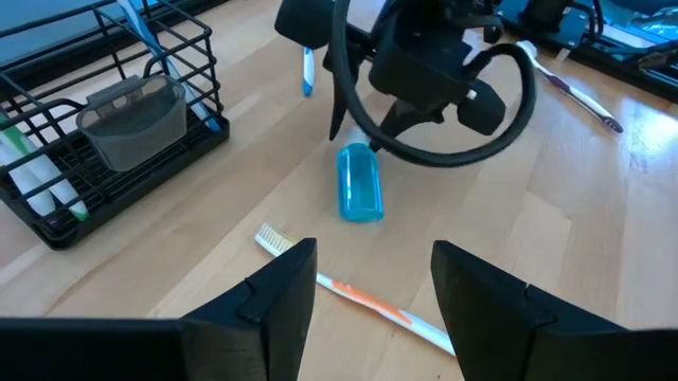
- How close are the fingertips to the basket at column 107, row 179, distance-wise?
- 21.0 centimetres
